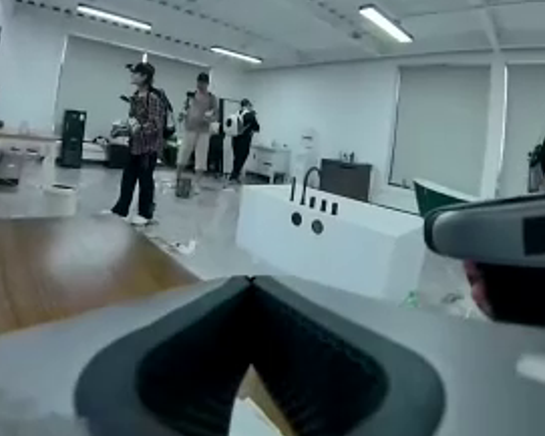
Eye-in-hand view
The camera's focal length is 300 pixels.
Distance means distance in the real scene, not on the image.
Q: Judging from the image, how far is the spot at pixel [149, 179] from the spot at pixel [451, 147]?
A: about 422.5 centimeters
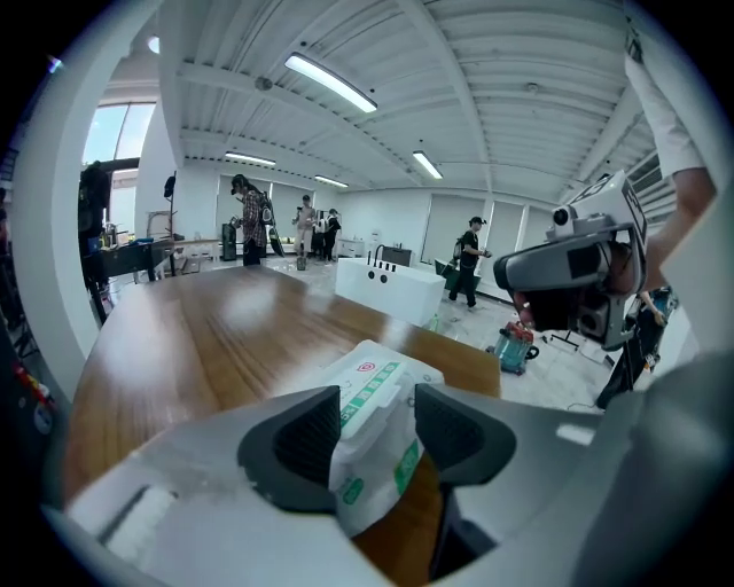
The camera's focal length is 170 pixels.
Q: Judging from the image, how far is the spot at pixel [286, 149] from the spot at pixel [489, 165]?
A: about 414.3 centimeters
